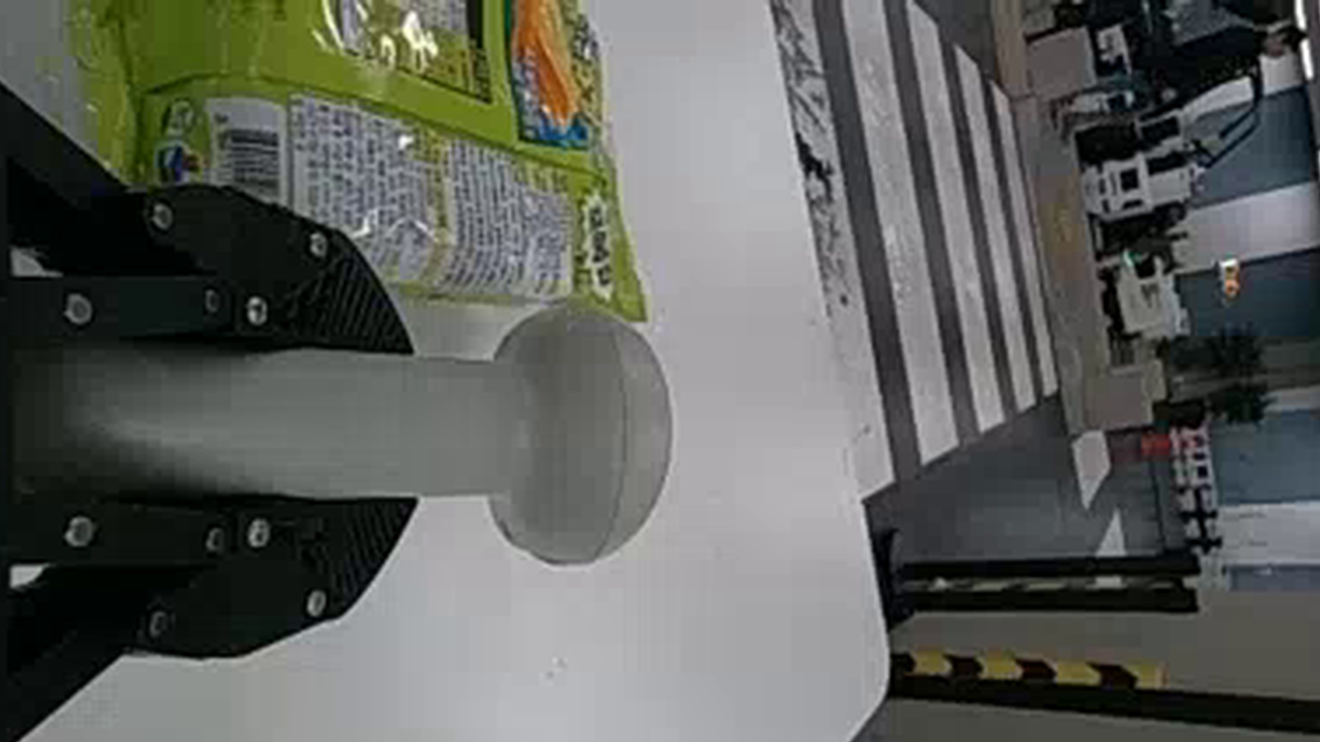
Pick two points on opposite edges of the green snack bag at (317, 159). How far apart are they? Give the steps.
Physical size ≈ 19.6 cm
Opposite edges: (124, 159), (607, 159)
Size in pixels = 607 - 124 = 483 px
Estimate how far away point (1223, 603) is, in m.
2.35
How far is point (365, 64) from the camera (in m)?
0.25
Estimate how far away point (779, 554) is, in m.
0.53
